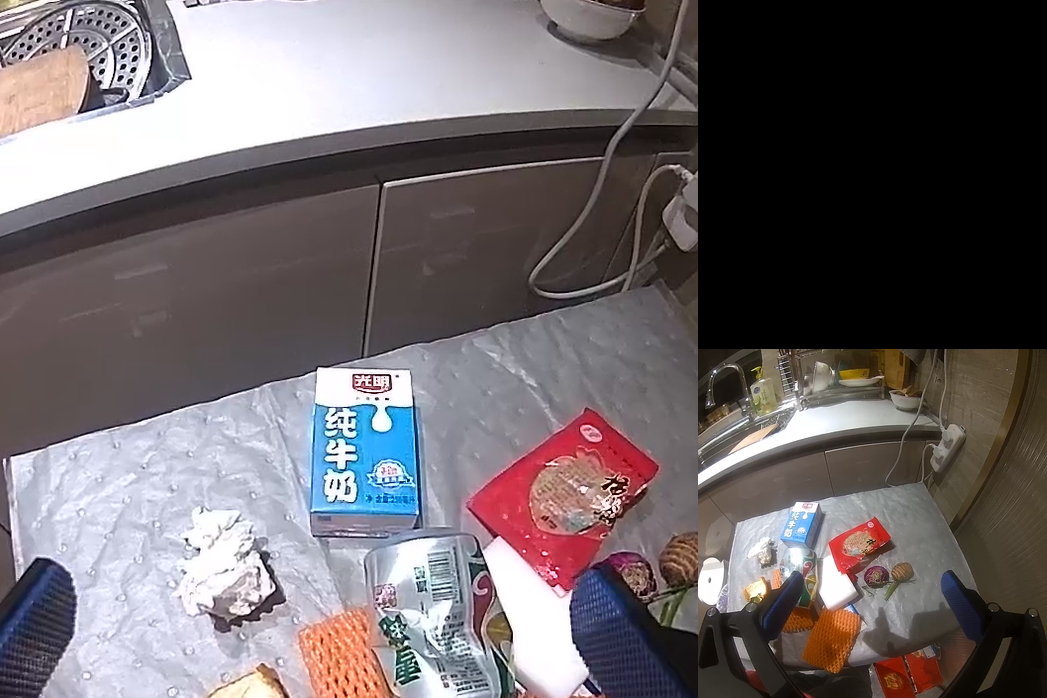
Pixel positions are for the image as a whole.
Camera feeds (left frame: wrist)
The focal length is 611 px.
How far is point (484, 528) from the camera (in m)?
0.38
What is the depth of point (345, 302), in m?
0.54
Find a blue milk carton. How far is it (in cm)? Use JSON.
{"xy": [364, 451], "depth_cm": 37.5}
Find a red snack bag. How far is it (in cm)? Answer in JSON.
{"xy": [564, 494], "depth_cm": 37.0}
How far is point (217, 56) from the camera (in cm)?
45.5
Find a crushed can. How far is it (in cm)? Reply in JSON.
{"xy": [435, 637], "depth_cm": 29.3}
